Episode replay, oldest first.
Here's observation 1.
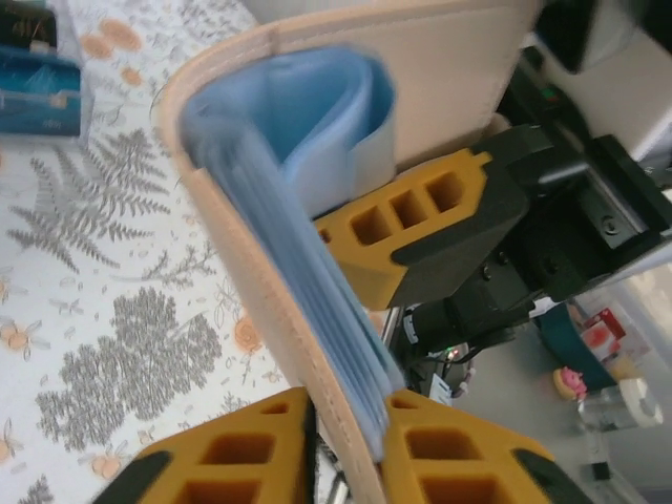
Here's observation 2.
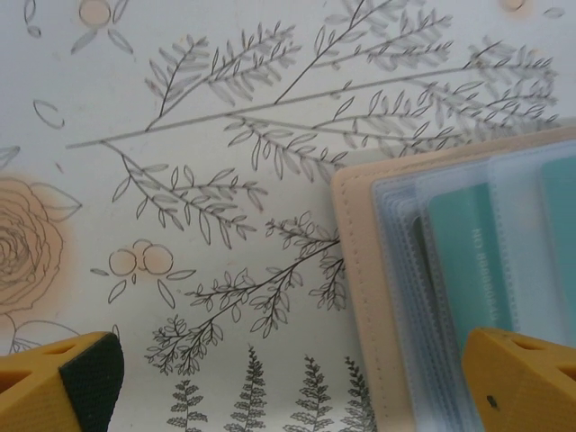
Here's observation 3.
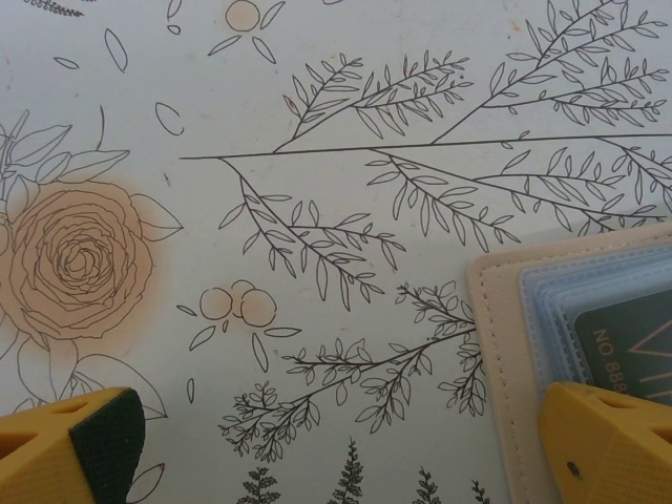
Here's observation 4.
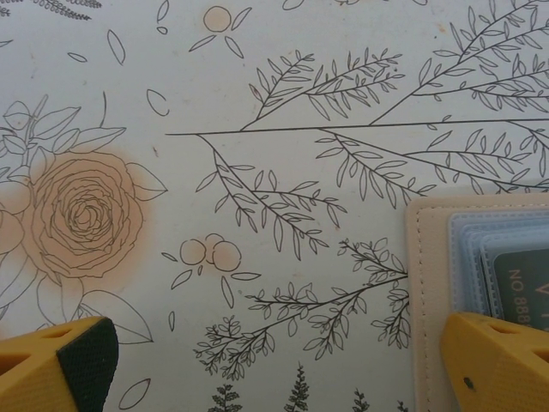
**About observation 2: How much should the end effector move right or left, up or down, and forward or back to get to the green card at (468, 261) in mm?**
right: 51 mm, up: 16 mm, forward: 17 mm

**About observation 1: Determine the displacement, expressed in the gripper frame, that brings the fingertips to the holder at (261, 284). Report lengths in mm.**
left: 13 mm, up: 38 mm, back: 10 mm

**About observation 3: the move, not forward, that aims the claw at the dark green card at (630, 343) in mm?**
right: 67 mm, up: 12 mm

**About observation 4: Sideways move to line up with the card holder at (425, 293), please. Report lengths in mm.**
right: 44 mm

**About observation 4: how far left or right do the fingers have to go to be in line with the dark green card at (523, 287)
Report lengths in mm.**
right: 67 mm

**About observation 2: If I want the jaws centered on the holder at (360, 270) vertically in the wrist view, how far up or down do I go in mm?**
up: 8 mm

